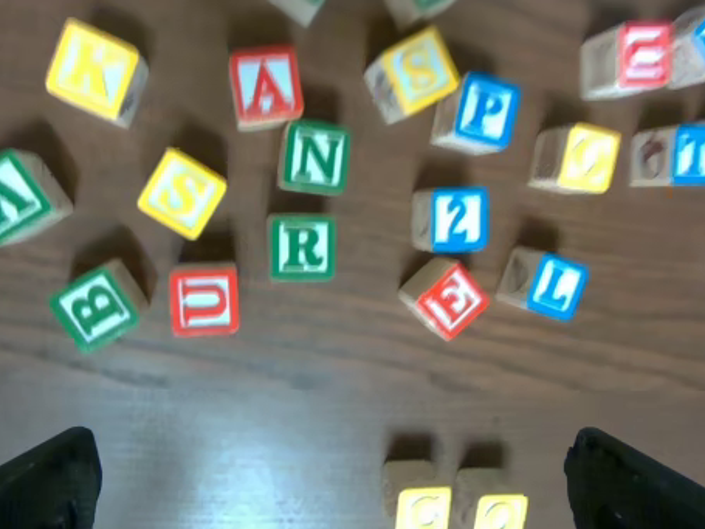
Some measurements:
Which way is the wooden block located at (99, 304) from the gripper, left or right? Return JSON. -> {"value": "left"}
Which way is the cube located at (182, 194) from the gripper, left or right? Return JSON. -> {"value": "left"}
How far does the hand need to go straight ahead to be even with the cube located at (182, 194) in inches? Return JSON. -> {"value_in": 5.8}
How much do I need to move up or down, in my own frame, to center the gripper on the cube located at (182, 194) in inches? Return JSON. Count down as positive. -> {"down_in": -0.3}
